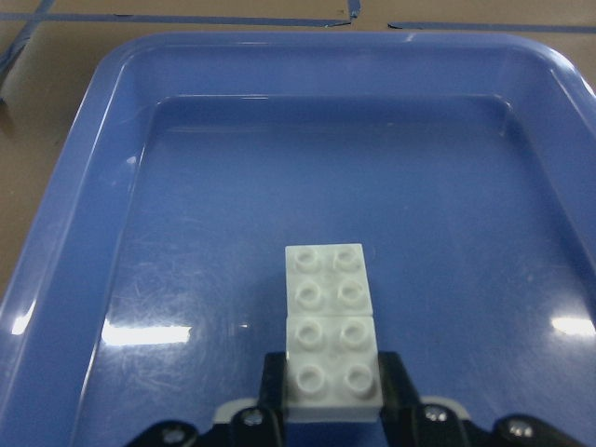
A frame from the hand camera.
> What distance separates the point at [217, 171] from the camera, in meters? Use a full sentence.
Seen from the camera, the point at [217, 171] lies at a depth of 0.229 meters.
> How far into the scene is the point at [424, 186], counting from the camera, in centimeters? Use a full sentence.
The depth of the point at [424, 186] is 22.6 centimeters.
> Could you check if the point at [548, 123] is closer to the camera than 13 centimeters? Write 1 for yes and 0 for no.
0
